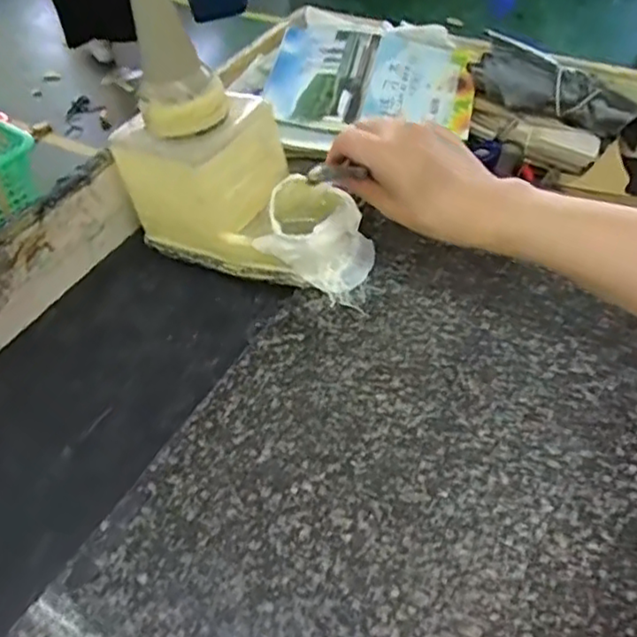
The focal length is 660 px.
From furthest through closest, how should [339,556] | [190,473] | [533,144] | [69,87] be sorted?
[69,87]
[533,144]
[190,473]
[339,556]

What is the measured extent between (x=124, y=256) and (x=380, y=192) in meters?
0.290

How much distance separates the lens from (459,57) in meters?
0.682

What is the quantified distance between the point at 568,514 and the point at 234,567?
21.2 cm

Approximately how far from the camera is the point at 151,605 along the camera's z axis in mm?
400

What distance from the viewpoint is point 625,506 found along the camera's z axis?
41.8cm

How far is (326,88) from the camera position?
666 millimetres

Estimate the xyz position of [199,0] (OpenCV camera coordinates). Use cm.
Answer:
(-37.0, -98.9, 206.4)

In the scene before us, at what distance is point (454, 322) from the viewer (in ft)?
1.744

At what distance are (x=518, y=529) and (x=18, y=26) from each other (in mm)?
2696

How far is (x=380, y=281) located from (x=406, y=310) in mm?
40

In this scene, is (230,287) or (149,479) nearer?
(149,479)

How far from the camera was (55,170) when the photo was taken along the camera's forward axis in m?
1.968

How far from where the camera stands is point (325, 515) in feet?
1.413

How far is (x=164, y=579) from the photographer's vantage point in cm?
41.0

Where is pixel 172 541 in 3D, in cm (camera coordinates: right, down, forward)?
(-9.4, 14.3, 42.6)

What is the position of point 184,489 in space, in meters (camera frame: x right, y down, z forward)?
(-0.091, 0.116, 0.449)

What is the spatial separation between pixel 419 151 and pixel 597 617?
301mm

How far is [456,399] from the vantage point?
19.04 inches

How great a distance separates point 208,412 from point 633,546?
0.294 m

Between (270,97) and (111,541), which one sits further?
(270,97)

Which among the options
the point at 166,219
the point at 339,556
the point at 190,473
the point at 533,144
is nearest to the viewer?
the point at 339,556

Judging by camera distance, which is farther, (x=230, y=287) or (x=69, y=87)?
(x=69, y=87)
